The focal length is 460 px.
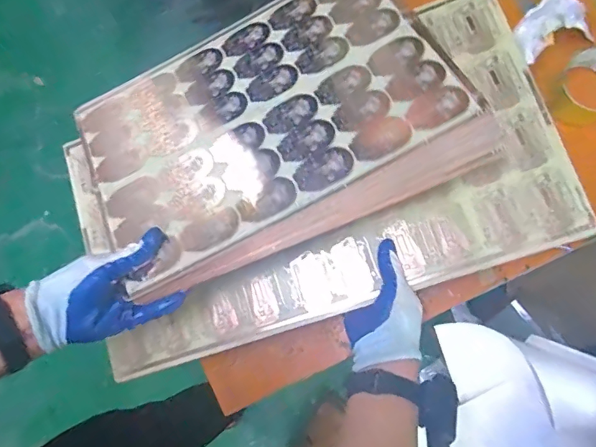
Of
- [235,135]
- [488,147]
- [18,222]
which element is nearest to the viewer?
[488,147]

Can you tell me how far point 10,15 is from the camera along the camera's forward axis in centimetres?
141.4

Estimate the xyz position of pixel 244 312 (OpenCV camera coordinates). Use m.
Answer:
(-0.068, 0.113, 0.581)

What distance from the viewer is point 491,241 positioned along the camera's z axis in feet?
1.782

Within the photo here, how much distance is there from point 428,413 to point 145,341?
1.174 feet

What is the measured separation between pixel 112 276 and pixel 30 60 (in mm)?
1293

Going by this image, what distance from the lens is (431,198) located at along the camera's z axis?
560 mm

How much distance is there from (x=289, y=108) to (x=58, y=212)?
42.38 inches

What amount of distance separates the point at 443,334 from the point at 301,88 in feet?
1.249

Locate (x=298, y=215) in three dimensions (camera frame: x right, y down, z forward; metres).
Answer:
(0.000, -0.009, 0.504)

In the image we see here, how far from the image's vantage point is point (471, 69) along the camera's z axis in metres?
0.578

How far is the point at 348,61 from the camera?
22.03 inches

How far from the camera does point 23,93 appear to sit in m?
1.434

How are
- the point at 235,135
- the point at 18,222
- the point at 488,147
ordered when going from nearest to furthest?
the point at 488,147
the point at 235,135
the point at 18,222

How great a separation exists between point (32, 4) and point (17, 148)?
0.451 m

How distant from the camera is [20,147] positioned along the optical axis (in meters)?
1.430

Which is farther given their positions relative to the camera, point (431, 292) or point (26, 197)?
point (26, 197)

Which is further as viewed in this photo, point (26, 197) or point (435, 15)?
point (26, 197)

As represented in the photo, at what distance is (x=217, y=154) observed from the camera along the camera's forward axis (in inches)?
21.70

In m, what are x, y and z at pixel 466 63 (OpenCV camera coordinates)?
(0.214, -0.203, 0.580)

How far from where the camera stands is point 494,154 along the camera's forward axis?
49.9cm

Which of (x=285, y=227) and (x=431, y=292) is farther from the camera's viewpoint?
(x=431, y=292)

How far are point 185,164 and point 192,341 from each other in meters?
0.225
